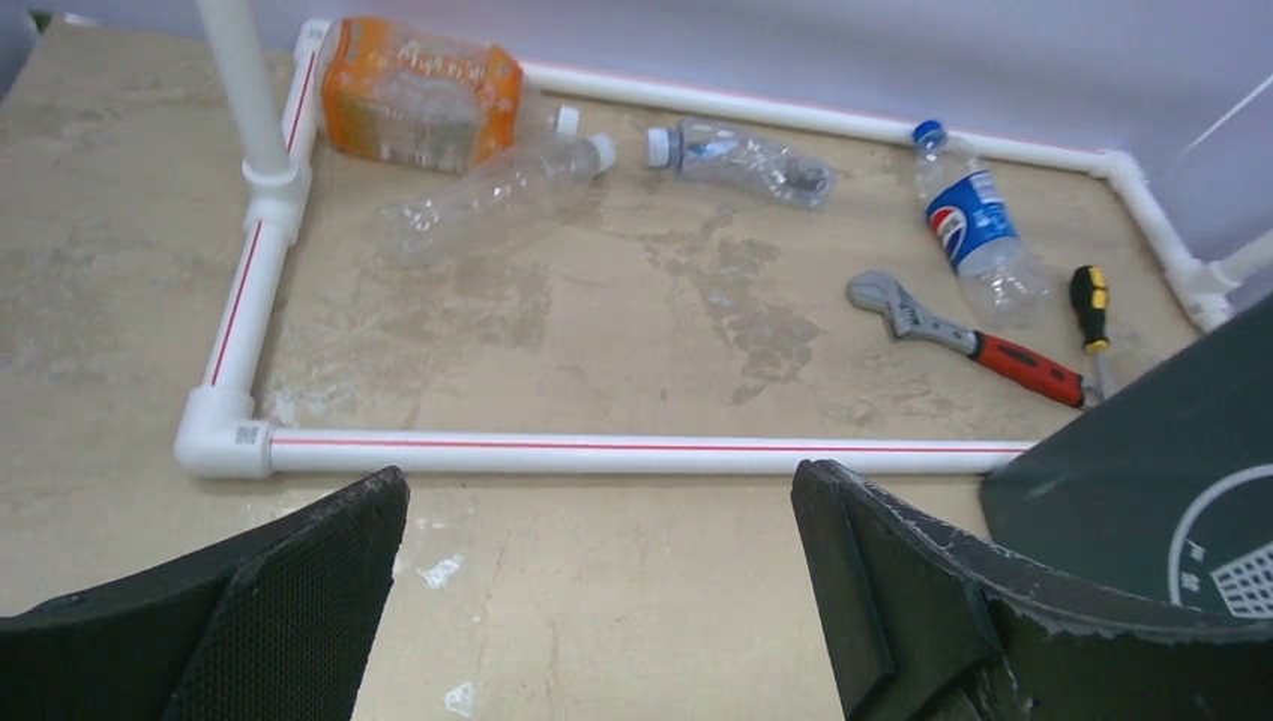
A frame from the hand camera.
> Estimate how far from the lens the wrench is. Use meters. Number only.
0.565
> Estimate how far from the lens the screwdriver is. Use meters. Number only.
0.627
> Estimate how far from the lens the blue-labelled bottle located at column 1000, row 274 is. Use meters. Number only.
0.591
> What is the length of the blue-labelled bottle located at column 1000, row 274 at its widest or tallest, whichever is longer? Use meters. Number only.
0.234
